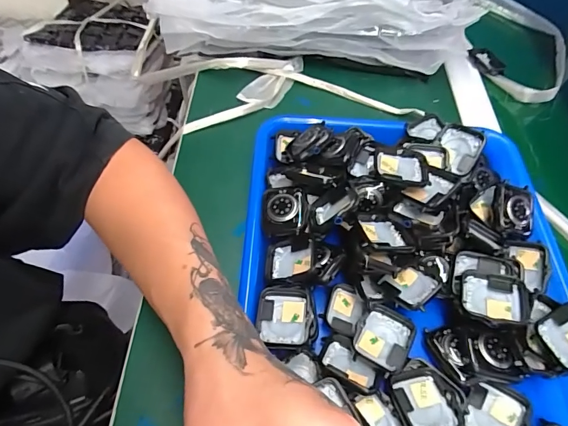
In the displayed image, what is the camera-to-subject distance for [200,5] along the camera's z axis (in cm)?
42.8

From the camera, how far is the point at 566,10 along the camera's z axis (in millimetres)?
801

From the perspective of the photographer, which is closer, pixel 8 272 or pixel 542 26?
pixel 8 272

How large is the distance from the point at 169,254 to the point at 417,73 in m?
0.365

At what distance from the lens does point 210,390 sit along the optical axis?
17.7 cm

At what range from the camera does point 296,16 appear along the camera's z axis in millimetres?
420

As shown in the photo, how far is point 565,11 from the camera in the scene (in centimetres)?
80.1

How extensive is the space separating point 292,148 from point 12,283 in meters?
0.251

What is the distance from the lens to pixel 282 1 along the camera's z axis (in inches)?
16.50

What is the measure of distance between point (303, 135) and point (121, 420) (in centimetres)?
26.8

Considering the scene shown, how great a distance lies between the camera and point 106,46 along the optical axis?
906 mm

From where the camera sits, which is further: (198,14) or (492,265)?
(198,14)

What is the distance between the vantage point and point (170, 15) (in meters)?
0.419

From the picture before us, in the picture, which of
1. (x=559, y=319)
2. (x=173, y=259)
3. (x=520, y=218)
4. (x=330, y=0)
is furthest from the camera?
(x=330, y=0)

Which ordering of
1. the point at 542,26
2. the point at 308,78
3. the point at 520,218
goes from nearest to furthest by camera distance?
the point at 520,218
the point at 308,78
the point at 542,26

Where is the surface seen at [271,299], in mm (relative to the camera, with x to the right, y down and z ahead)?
(-9, 64, 290)

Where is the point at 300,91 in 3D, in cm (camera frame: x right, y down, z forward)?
(1.9, -14.1, 45.9)

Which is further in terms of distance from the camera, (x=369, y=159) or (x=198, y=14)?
(x=198, y=14)

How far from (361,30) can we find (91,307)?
0.427m

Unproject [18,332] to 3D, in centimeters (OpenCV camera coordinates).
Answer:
(-21.6, 9.7, 32.1)

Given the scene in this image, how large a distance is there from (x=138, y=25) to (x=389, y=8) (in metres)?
0.767

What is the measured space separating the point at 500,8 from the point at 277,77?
1.136 feet

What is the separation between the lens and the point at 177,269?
0.237 metres
